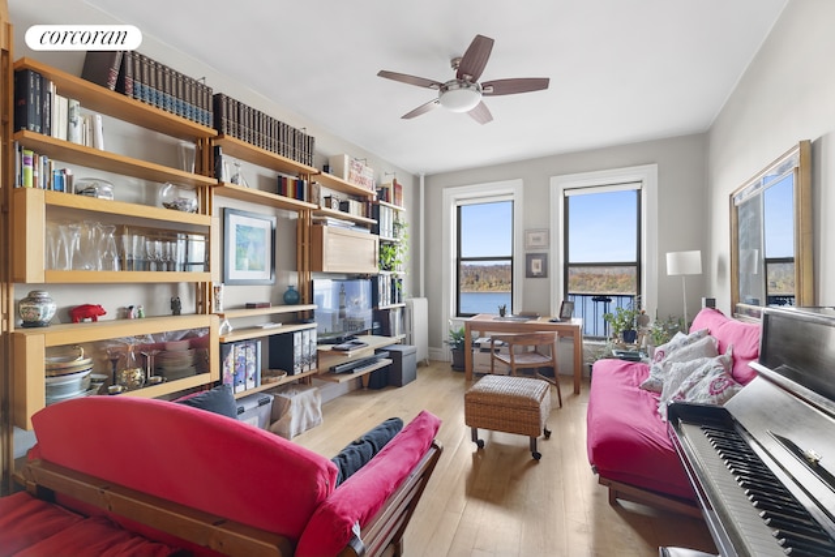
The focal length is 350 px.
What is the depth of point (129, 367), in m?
1.93
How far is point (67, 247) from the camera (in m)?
1.76
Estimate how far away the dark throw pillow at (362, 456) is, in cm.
131.2
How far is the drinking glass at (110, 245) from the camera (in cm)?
191.8
